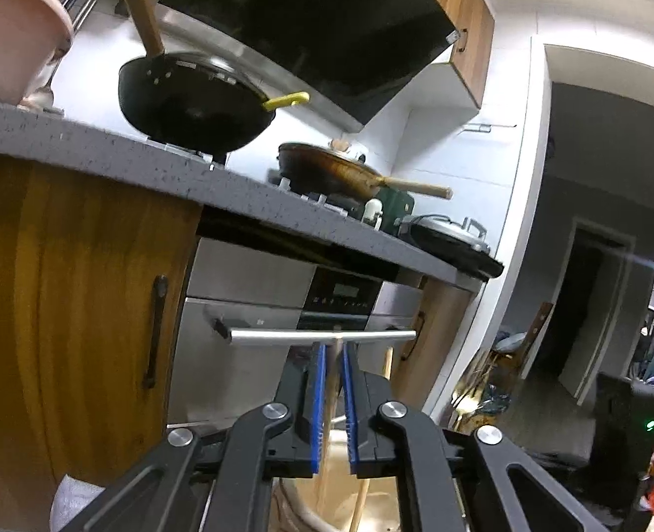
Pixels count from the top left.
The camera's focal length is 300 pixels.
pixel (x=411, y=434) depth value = 7 cm
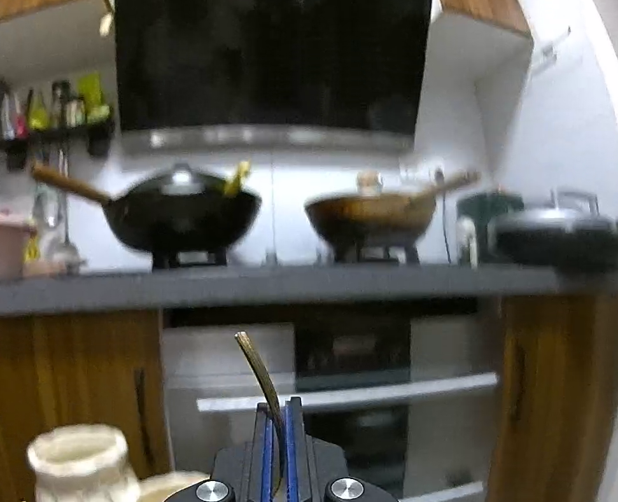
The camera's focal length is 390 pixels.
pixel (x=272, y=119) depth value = 111 cm
